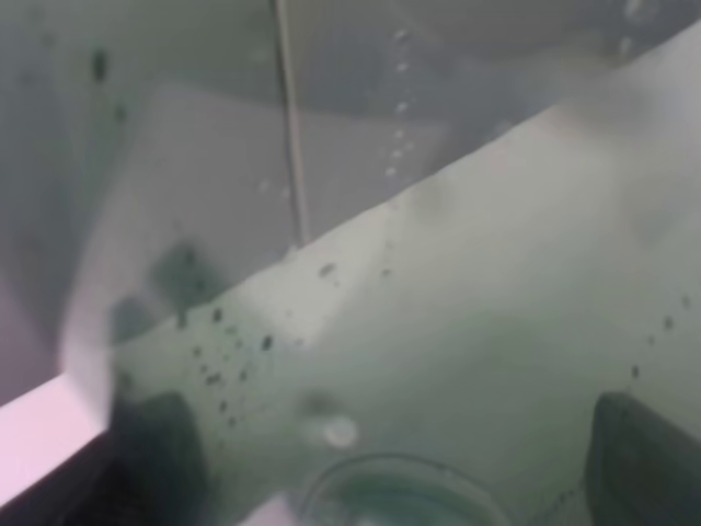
- point (x=69, y=441) camera distance: 17.5 cm
- dist point (x=69, y=441) to point (x=31, y=460): 1.0 cm
- point (x=31, y=460) depth estimate: 17.0 cm
